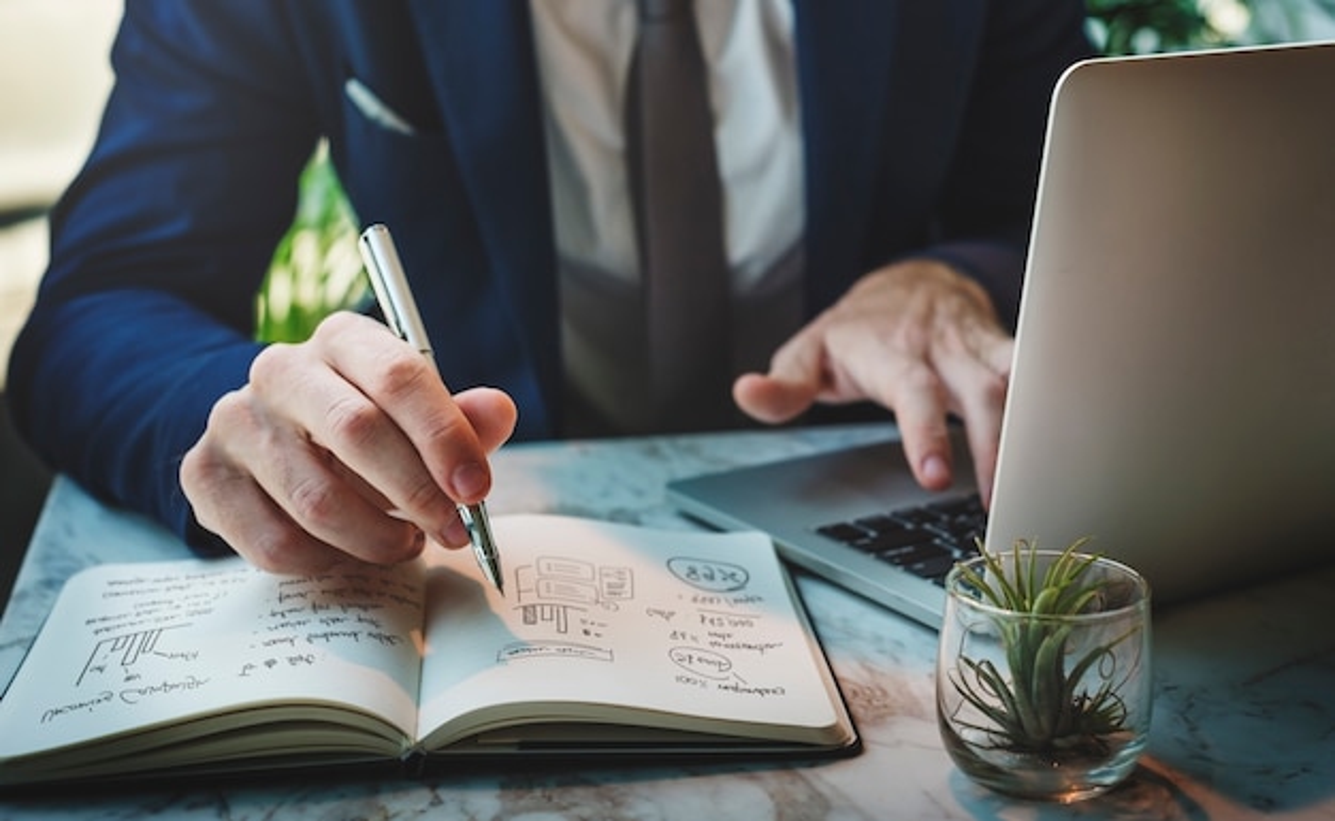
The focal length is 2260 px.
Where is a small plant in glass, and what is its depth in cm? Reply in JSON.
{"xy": [1046, 670], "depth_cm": 68.0}
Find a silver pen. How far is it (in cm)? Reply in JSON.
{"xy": [416, 335], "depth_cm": 80.7}
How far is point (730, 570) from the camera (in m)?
0.845
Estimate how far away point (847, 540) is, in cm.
87.9
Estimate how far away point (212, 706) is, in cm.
70.2
